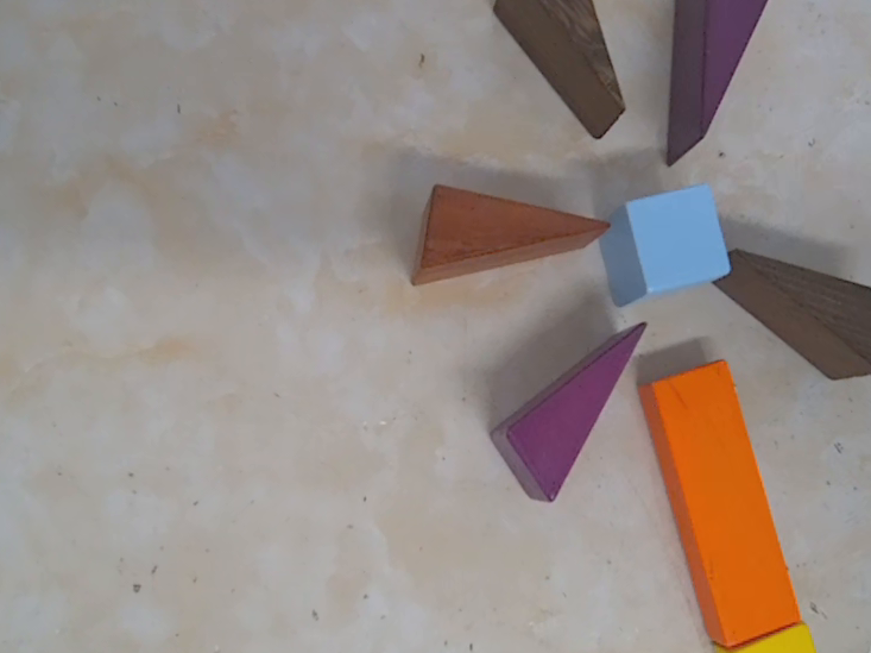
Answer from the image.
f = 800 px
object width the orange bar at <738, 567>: 32 mm.
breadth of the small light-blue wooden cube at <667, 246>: 37 mm.
